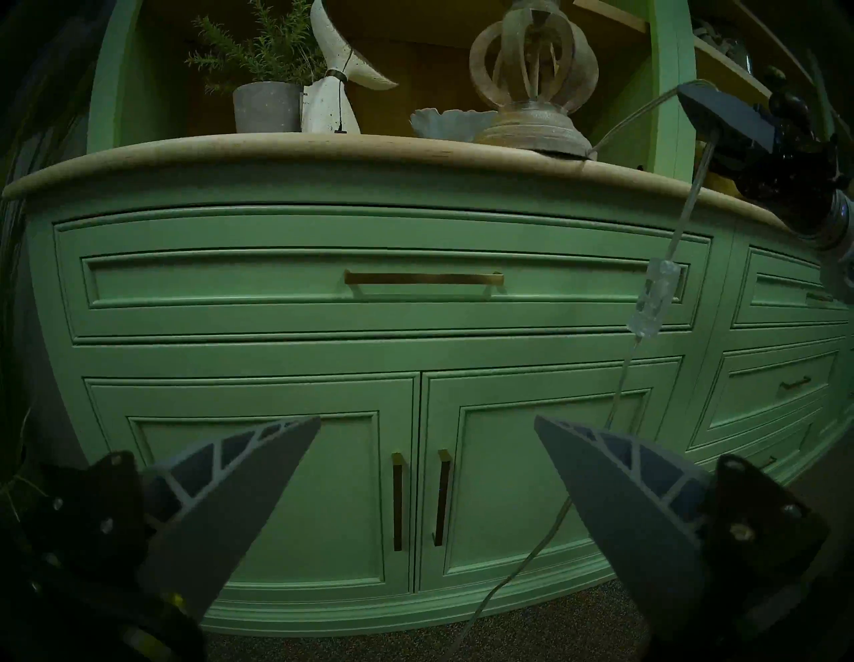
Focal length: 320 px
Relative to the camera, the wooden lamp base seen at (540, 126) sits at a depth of 29 cm.
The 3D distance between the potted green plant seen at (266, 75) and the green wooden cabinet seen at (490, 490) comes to 70 cm.
